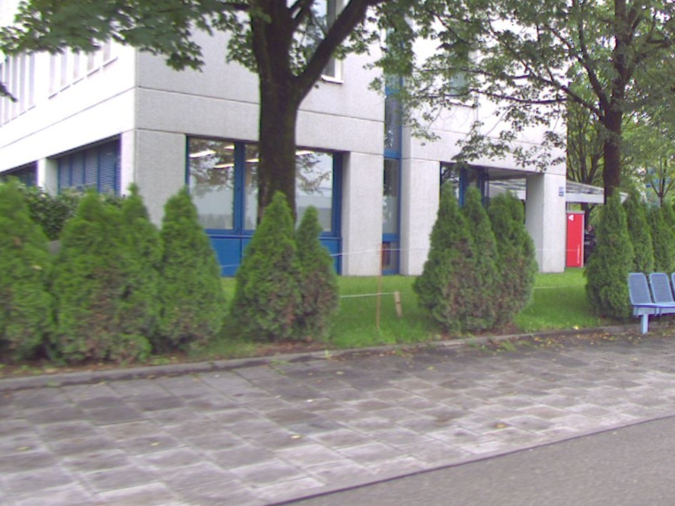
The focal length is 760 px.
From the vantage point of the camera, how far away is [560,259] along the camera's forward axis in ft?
71.4

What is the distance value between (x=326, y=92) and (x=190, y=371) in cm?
1172

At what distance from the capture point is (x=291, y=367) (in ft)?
22.7

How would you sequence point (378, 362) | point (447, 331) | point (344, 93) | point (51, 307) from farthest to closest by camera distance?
point (344, 93)
point (447, 331)
point (378, 362)
point (51, 307)

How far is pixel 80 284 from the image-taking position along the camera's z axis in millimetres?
6293

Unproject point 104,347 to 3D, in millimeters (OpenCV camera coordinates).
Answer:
(-1880, 745, 6465)

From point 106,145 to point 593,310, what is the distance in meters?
12.0

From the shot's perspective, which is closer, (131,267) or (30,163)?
(131,267)

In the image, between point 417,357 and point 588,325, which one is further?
point 588,325

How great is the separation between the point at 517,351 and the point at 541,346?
1.49 feet

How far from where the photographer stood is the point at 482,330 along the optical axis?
28.6 ft

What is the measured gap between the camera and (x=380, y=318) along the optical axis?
858 cm

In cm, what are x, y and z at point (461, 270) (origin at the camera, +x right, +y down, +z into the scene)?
(140, 18, 833)

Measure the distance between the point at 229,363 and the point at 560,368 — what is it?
3178 mm

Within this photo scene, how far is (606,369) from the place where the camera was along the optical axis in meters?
7.40

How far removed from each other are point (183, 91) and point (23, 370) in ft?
34.0

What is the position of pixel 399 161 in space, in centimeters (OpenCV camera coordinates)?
(161, -223, 1907)

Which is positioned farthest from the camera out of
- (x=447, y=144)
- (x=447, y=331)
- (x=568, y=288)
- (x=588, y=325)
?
(x=447, y=144)

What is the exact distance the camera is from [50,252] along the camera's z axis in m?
6.32

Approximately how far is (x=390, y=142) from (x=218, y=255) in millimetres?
12358

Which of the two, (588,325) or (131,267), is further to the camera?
(588,325)

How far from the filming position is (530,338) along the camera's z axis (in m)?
8.63

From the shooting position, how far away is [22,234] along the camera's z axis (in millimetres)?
6187
